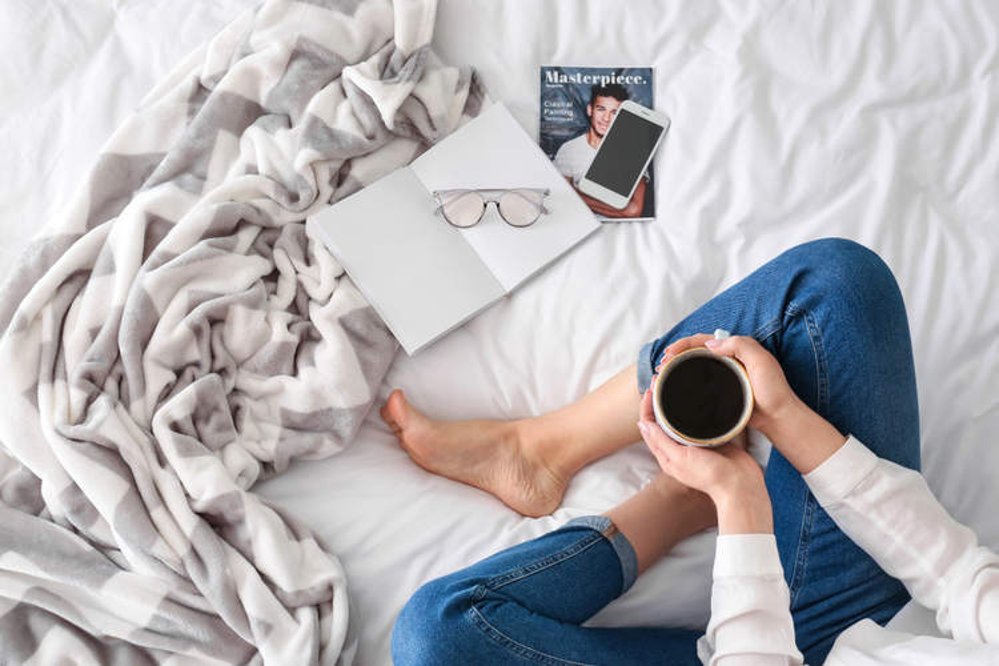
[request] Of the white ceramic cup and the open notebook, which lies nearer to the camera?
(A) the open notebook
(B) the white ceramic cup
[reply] (B) the white ceramic cup
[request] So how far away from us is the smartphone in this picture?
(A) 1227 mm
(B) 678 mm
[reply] (A) 1227 mm
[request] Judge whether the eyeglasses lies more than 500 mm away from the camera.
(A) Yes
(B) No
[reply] (A) Yes
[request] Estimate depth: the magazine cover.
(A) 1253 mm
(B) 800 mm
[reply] (A) 1253 mm
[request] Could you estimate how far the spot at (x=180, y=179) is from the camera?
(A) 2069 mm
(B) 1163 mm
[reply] (B) 1163 mm
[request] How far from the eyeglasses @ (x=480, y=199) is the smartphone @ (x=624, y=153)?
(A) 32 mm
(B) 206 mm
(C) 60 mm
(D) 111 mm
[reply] (B) 206 mm
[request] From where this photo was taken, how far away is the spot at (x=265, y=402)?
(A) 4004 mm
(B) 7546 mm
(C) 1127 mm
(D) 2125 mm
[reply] (C) 1127 mm
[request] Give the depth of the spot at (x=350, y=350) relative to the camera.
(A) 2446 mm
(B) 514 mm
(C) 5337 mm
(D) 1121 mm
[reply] (D) 1121 mm
